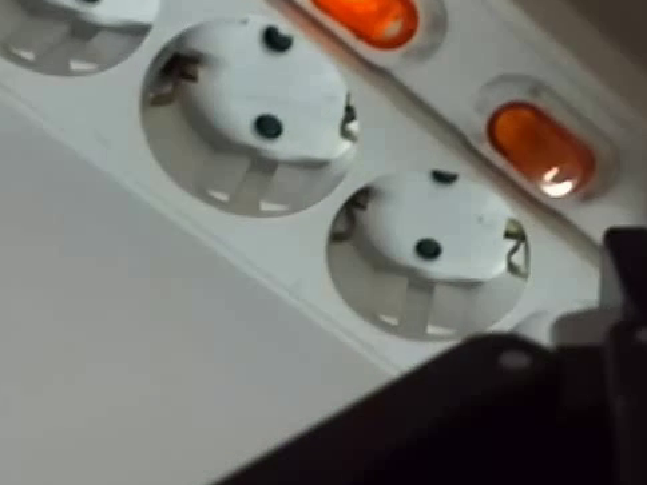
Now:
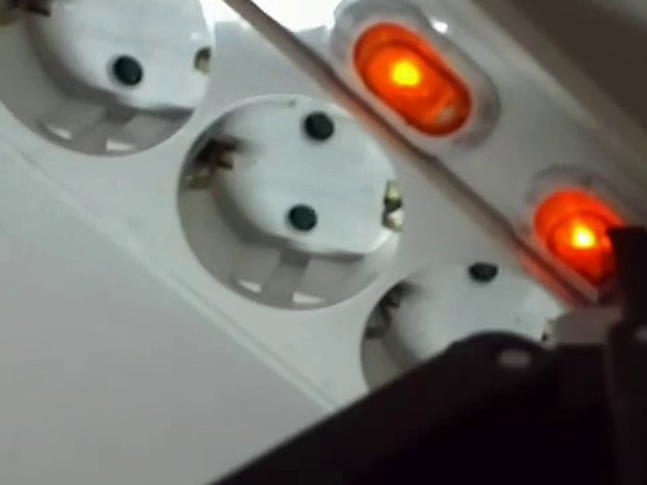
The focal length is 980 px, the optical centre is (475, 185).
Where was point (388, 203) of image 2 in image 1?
[347, 113]
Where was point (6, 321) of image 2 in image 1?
[0, 223]
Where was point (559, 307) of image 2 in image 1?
[514, 209]
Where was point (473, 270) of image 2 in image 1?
[435, 174]
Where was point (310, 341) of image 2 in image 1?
[278, 245]
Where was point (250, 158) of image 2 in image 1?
[214, 70]
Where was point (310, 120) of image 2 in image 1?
[269, 33]
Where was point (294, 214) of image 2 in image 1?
[261, 123]
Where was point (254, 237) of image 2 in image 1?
[223, 145]
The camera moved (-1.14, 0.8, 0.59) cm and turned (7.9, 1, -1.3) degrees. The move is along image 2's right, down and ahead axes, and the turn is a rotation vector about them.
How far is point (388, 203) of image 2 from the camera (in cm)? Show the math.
In image 1: (347, 113)
Lens distortion: small
Without the rotation = (347, 113) rotated by (-7.9, -1, 1.3) degrees = (330, 245)
Shift in x = 330 - 388 = -58 px
Pixels from centre = 330 - 475 = -145 px
Depth = (focal length * move right - pixels from centre * move ahead) / shift = (980 * (-1.14) - (-145) * 0.59) / (-58) = (-1117.2 - (-85.55)) / (-58) = -1031.65 / (-58) = 17.8 cm
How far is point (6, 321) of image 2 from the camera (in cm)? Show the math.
In image 1: (0, 223)
Lens distortion: small
Without the rotation = (0, 223) rotated by (-7.9, -1, 1.3) degrees = (-31, 350)
Shift in x = -31 - 6 = -37 px
Pixels from centre = -31 - 475 = -506 px
Depth = (focal length * move right - pixels from centre * move ahead) / shift = (980 * (-1.14) - (-506) * 0.59) / (-37) = (-1117.2 - (-298.54)) / (-37) = -818.66 / (-37) = 22.1 cm
